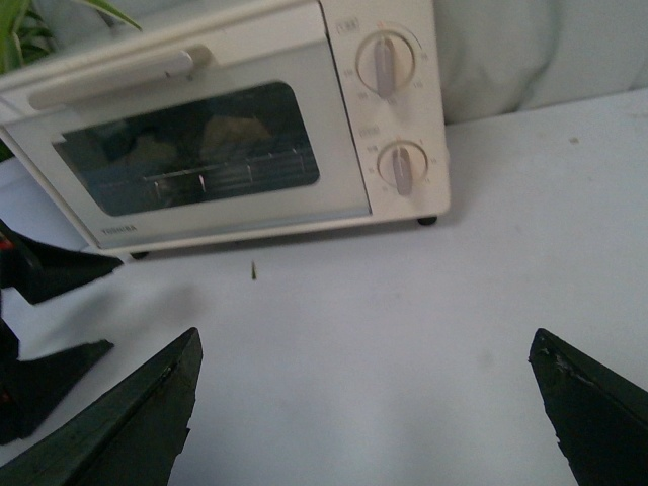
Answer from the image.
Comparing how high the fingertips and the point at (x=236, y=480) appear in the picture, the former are higher.
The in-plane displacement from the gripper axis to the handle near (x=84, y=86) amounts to 174 millimetres to the left and 28 millimetres up.
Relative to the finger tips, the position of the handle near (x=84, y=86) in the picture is higher.
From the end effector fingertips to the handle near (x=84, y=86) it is 280 millimetres.
